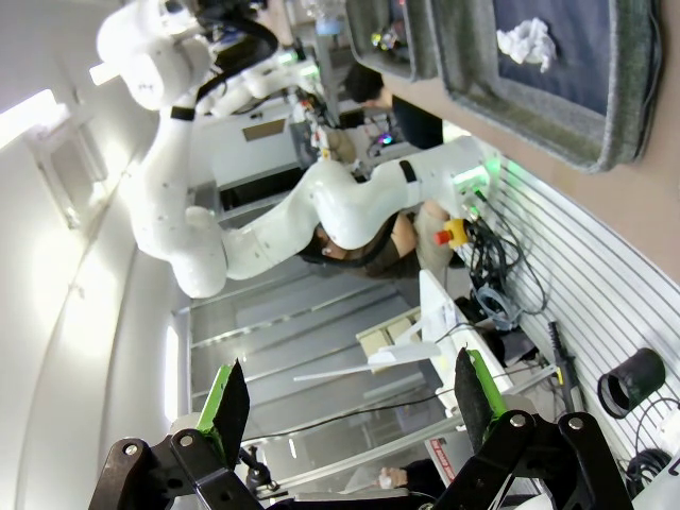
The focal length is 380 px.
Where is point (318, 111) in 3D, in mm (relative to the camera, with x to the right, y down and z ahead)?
(-124, -946, 2258)

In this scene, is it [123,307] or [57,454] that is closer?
[57,454]

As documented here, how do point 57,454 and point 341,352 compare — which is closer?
point 57,454

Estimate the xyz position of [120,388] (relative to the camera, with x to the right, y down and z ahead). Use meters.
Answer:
(-1.404, 0.793, 2.148)

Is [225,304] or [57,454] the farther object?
[225,304]

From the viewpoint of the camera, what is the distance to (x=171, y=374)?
9.299ft

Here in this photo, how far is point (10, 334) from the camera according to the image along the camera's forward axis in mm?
1353

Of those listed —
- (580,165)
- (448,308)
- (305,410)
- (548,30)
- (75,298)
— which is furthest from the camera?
(305,410)

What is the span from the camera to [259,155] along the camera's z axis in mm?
5372

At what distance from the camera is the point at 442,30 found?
42.8 cm

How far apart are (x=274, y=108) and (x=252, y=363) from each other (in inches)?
91.83

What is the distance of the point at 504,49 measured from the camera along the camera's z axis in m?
0.36

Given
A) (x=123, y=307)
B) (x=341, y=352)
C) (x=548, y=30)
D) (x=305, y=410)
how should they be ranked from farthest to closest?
1. (x=341, y=352)
2. (x=305, y=410)
3. (x=123, y=307)
4. (x=548, y=30)

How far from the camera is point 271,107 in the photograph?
10.621 feet

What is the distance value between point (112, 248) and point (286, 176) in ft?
10.55

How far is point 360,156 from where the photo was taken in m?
2.57

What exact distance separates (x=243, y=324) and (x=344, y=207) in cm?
327.7

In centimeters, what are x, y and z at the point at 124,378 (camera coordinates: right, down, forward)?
(-142.1, 75.5, 224.3)

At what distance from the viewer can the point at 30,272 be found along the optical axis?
1651 mm

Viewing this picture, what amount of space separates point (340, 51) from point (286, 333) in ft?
8.58

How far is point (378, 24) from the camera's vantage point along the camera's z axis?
2.337 feet

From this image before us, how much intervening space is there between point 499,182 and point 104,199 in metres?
3.08

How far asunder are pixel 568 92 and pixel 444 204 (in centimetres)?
54.3
